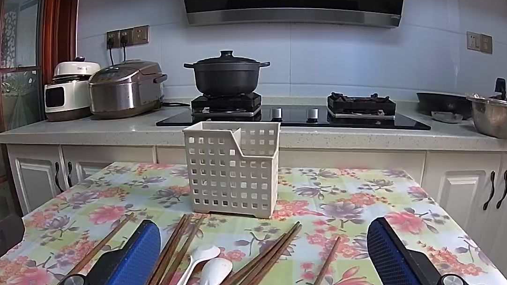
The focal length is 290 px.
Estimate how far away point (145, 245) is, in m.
0.098
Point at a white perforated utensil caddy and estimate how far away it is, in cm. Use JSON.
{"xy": [232, 159], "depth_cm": 45.6}
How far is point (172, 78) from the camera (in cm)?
131.0
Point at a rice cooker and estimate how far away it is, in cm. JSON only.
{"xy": [65, 98], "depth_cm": 98.6}
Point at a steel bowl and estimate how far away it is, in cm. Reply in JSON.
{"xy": [500, 119], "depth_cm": 62.9}
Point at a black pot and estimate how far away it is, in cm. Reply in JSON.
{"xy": [227, 74], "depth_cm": 91.3}
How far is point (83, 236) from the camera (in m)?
0.389
